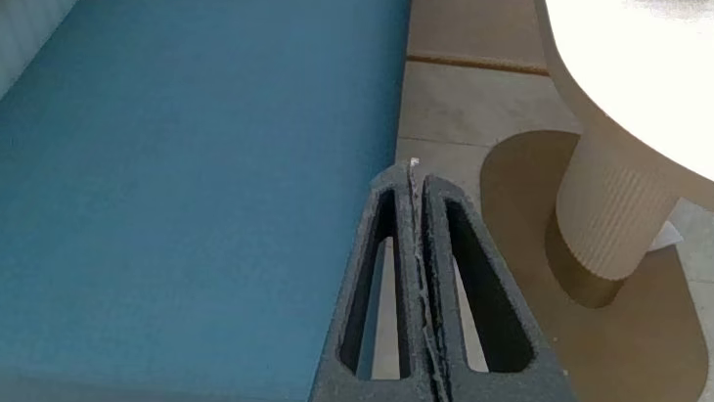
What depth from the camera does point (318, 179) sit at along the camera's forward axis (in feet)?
2.282

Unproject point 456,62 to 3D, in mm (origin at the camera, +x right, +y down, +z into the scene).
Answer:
(262, -366, 1694)

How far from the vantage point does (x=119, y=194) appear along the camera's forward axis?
66.0 centimetres

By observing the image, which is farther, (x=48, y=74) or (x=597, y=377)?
(x=597, y=377)

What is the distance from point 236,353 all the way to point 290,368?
4.7cm

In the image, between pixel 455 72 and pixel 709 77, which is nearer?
pixel 709 77

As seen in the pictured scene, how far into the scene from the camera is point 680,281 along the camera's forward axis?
1197 mm

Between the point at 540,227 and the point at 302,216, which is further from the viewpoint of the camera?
the point at 540,227

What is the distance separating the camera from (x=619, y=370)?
1050 mm

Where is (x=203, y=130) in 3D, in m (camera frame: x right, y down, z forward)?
(-0.176, -0.081, 0.738)

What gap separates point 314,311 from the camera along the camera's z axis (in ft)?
1.919

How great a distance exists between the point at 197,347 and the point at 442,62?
130.1cm

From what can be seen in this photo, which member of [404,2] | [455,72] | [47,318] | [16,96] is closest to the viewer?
[47,318]

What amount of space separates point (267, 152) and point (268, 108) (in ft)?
0.257

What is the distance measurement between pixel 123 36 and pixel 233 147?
10.96 inches

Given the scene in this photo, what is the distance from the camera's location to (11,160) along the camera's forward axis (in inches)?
26.98

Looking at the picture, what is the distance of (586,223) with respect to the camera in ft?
3.476

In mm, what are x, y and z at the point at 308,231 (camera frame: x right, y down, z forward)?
(-49, 31, 645)

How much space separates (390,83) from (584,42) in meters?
0.436

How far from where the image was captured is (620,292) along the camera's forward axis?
3.816ft

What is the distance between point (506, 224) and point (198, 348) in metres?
0.845

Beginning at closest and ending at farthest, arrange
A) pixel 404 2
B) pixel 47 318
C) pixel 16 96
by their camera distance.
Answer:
pixel 47 318 < pixel 16 96 < pixel 404 2

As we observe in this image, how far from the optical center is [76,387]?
51.8 centimetres
